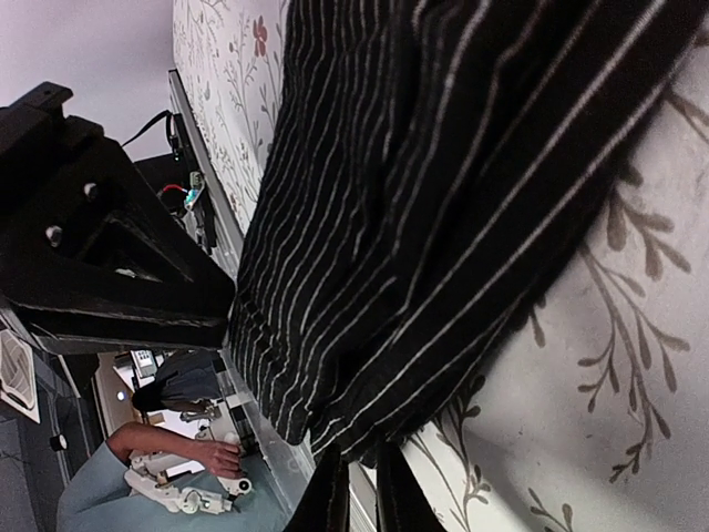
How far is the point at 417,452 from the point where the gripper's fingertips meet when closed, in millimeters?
28

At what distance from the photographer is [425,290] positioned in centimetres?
6.0

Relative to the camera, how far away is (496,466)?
0.079m

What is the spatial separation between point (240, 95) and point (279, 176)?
100 millimetres

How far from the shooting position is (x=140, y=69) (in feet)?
1.473

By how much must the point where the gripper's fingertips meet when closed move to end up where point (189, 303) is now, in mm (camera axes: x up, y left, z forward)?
(40, 53, 17)

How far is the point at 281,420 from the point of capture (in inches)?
4.33

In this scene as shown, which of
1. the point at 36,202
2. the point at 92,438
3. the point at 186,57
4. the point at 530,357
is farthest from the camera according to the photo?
the point at 92,438

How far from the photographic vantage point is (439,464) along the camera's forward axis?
10.2 cm

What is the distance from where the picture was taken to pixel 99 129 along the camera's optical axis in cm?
11.1

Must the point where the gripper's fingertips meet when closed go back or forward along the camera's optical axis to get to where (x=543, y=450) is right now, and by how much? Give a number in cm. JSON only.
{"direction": "back", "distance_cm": 2.9}

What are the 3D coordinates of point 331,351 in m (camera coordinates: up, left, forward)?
(-0.020, 0.006, 0.083)

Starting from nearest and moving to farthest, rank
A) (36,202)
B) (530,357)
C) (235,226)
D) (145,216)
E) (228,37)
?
1. (530,357)
2. (36,202)
3. (145,216)
4. (228,37)
5. (235,226)

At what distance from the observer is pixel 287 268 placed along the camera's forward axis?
9.7cm

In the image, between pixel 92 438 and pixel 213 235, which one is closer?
pixel 213 235

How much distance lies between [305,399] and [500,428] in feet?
0.168

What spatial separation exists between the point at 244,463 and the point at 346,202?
0.922 m

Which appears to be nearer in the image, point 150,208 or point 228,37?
point 150,208

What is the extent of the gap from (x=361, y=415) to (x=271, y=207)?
0.063m

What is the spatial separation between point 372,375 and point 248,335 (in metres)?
0.054

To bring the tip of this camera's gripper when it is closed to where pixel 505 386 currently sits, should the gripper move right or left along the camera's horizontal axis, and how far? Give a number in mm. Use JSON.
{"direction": "right", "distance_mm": 30}

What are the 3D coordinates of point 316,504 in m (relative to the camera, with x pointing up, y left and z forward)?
(-0.047, 0.008, 0.064)

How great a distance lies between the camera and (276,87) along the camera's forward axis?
0.435ft

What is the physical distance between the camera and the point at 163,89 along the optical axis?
0.496 metres

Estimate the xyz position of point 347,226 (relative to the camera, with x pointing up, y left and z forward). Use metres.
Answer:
(0.008, 0.002, 0.078)

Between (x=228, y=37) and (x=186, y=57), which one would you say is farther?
(x=186, y=57)
